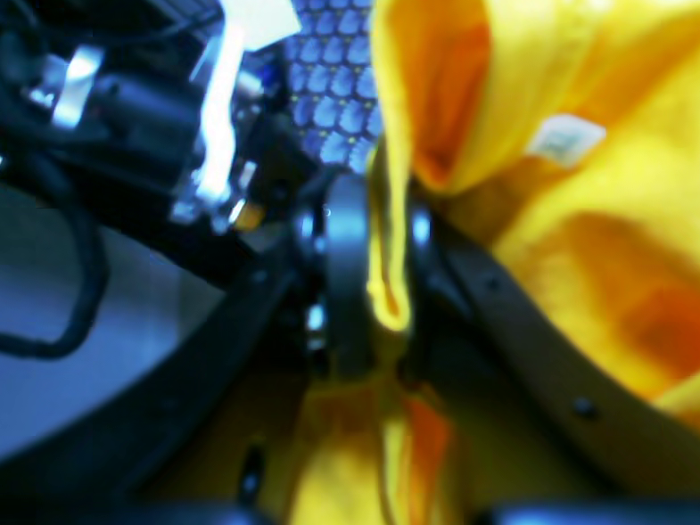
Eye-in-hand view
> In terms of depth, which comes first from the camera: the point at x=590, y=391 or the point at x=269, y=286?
the point at x=590, y=391
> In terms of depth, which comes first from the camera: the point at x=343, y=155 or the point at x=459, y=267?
the point at x=459, y=267
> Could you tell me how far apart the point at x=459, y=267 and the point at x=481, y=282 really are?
approximately 5 mm
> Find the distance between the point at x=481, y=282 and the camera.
approximately 80 mm
